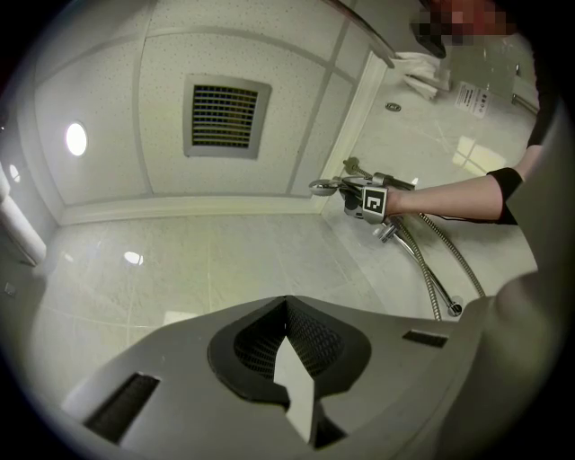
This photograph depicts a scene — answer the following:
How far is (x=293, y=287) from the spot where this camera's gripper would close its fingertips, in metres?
0.320

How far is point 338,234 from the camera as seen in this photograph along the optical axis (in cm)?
64.6

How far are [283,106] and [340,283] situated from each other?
65.8 centimetres

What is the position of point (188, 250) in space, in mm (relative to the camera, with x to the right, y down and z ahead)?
(-314, 74, 387)

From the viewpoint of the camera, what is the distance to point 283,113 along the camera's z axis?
0.389 m

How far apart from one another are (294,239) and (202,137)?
504mm

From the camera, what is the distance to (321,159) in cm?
57.6

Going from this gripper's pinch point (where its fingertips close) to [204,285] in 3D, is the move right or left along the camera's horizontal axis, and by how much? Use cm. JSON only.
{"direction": "left", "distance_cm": 23.1}

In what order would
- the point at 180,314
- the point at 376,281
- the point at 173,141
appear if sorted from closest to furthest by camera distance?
the point at 180,314 < the point at 173,141 < the point at 376,281

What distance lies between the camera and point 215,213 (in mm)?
527

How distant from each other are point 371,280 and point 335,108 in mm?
712

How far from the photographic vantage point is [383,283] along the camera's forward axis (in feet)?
1.413

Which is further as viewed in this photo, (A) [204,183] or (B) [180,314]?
(A) [204,183]

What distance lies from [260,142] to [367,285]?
2.253ft

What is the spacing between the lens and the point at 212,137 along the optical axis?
37.2cm

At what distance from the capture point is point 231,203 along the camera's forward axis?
1.819ft

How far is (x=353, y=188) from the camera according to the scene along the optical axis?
1.111ft

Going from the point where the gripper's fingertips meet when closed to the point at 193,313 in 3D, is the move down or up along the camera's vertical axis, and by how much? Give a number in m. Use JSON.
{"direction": "down", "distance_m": 0.162}

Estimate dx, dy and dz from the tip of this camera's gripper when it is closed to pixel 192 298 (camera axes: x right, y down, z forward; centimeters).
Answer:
(-24.9, 13.4, 18.3)

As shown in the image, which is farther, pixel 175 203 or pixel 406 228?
pixel 175 203

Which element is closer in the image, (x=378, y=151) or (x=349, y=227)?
(x=378, y=151)

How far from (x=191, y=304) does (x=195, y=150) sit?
47.5 centimetres

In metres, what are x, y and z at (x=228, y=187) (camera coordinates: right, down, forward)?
(-0.231, -0.168, 0.528)

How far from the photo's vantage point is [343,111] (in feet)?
1.416

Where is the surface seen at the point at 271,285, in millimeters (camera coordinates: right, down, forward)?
(-38, 174, 389)

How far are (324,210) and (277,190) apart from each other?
28.6 centimetres

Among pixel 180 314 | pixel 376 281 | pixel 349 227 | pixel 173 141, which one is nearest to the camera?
pixel 180 314
